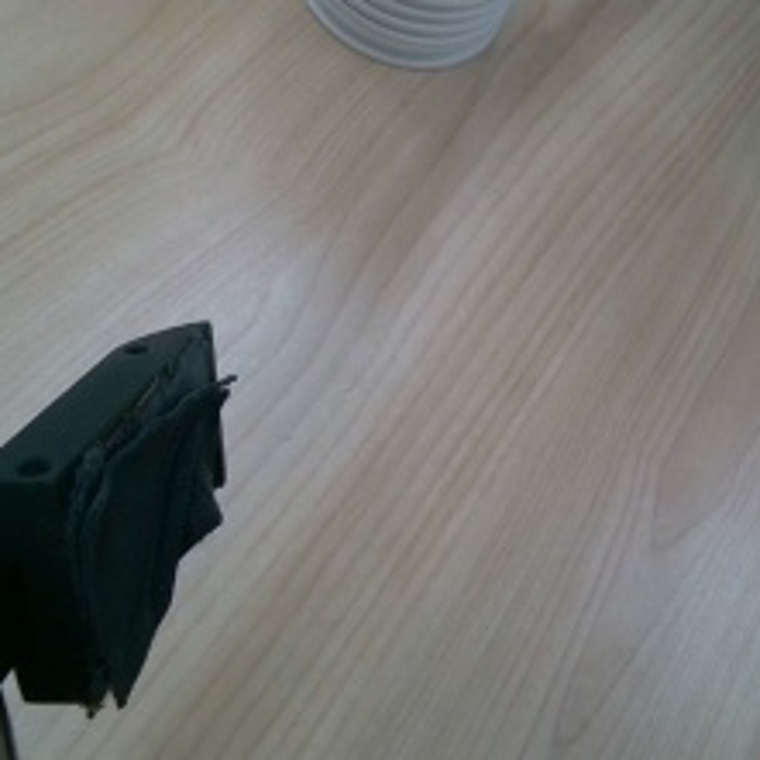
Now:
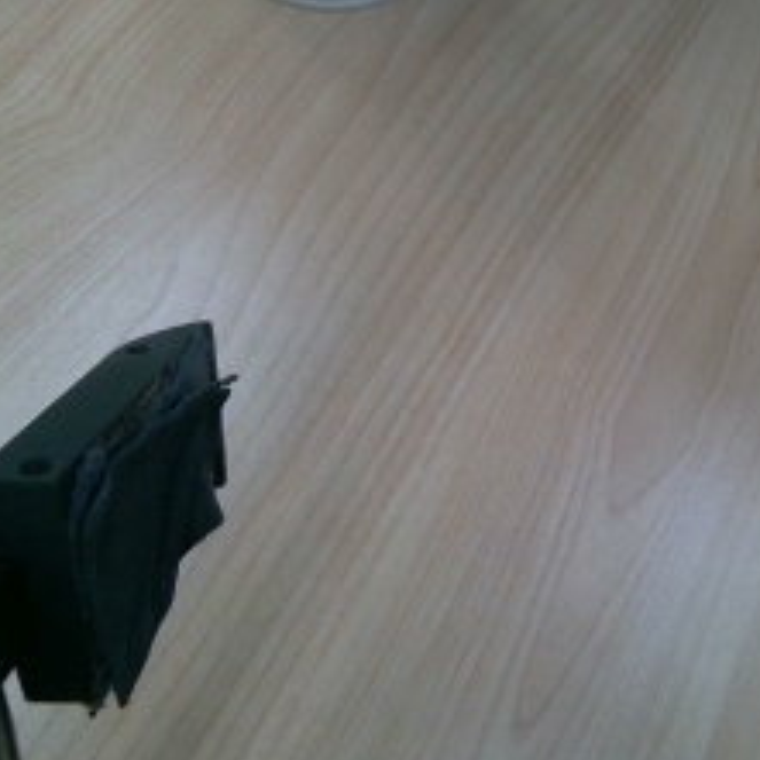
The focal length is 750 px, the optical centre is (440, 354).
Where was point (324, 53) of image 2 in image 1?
[410, 108]
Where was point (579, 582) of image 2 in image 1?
[620, 613]
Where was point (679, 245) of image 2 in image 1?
[727, 303]
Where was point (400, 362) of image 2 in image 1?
[465, 395]
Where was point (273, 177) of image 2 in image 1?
[358, 218]
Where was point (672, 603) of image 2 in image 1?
[707, 640]
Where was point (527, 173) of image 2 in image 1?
[589, 228]
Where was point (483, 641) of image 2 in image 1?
[528, 661]
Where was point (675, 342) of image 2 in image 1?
[720, 393]
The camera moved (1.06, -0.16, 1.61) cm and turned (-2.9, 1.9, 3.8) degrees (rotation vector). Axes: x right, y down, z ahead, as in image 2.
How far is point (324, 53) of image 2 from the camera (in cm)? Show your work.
Match in image 1: (410, 108)
Lens distortion: small
Without the rotation = (410, 108) rotated by (2.9, -1.9, -3.8) degrees = (366, 68)
Shift in x = 366 - 324 = 42 px
Pixels from centre = 366 - 440 = -74 px
Depth = (focal length * move right - pixels from centre * move ahead) / shift = (750 * 1.06 - (-74) * 1.61) / 42 = (795 - (-119.14)) / 42 = 914.14 / 42 = 21.8 cm
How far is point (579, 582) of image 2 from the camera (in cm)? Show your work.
Match in image 1: (620, 613)
Lens distortion: small
Without the rotation = (620, 613) rotated by (2.9, -1.9, -3.8) degrees = (606, 558)
Shift in x = 606 - 579 = 27 px
Pixels from centre = 606 - 440 = 166 px
Depth = (focal length * move right - pixels from centre * move ahead) / shift = (750 * 1.06 - 166 * 1.61) / 27 = (795 - 267.26) / 27 = 527.74 / 27 = 19.5 cm
